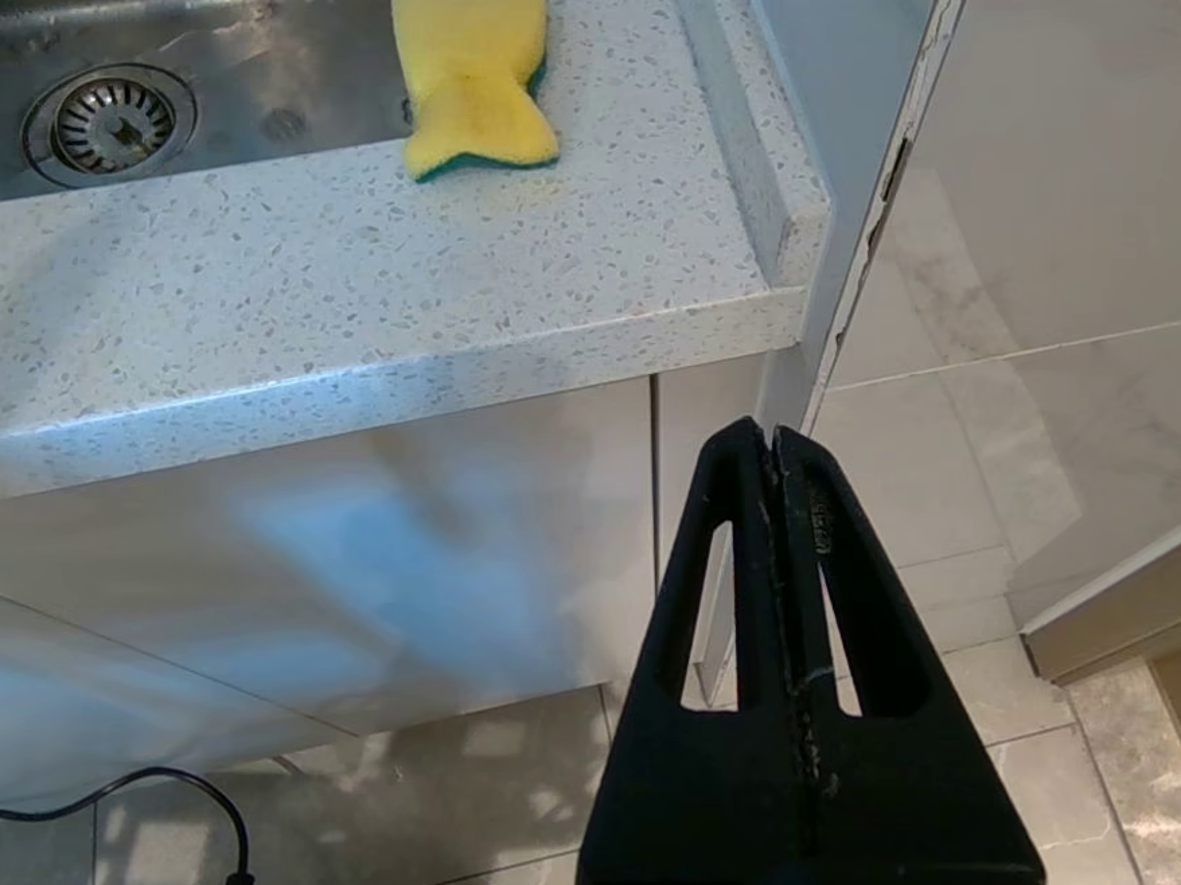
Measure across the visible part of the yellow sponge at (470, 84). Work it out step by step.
Real size ≈ 4.9 cm
Edges: (406, 90), (535, 80)
Size in pixels = √((535 − 406)² + (90 − 80)²) = 129 px
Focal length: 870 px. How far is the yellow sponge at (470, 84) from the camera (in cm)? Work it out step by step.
Depth = focal length × real size / size in pixels = 870 × 4.9 / 129 = 33.0 cm
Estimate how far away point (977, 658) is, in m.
0.959
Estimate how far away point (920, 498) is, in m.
0.513
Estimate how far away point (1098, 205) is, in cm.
27.9
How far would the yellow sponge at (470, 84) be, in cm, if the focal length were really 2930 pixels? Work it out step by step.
Depth = focal length × real size / size in pixels = 2930 × 4.9 / 129 = 111.3 cm
